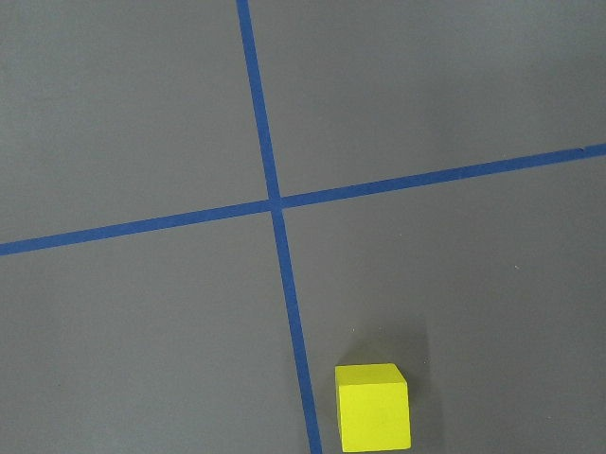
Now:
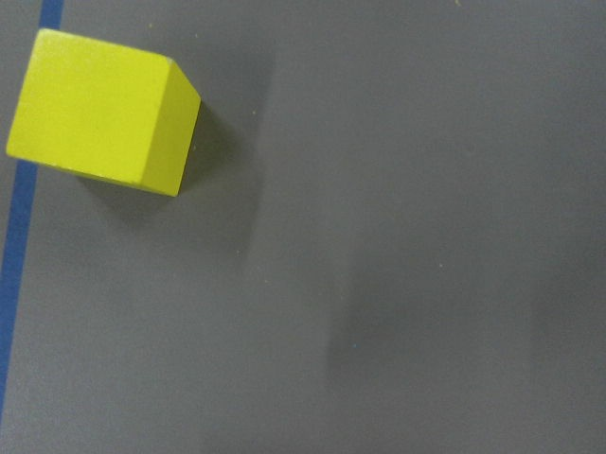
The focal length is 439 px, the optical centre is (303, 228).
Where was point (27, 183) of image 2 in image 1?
[315, 435]
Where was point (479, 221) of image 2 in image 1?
[563, 386]
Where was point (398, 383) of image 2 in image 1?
out of view
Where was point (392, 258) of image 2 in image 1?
[522, 419]
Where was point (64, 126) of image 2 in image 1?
[367, 430]
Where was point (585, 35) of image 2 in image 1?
[592, 265]
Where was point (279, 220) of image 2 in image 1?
[456, 417]
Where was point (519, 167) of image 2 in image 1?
[576, 350]
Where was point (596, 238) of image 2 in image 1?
out of view
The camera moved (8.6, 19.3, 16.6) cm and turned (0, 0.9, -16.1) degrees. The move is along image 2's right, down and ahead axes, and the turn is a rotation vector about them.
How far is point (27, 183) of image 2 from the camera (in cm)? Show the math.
In image 1: (315, 435)
Lens distortion: small
Corrected for the turn = (315, 435) rotated by (0, -0.9, 16.1) degrees = (250, 429)
Shift in y = 429 − 183 = 246 px
Pixels from centre = 429 − 228 = 201 px
Depth = (focal length × move down − pixels from centre × move ahead) / shift = (439 × 19.3 − 201 × 16.6) / 246 = (8472.7 − 3336.6) / 246 = 5136.1 / 246 = 20.9 cm
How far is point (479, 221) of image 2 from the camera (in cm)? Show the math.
In image 1: (563, 386)
Lens distortion: small
Corrected for the turn = (563, 386) rotated by (0, -0.9, 16.1) degrees = (501, 449)
Shift in y = 449 − 221 = 228 px
Pixels from centre = 449 − 228 = 221 px
Depth = (focal length × move down − pixels from centre × move ahead) / shift = (439 × 19.3 − 221 × 16.6) / 228 = (8472.7 − 3668.6) / 228 = 4804.1 / 228 = 21.1 cm
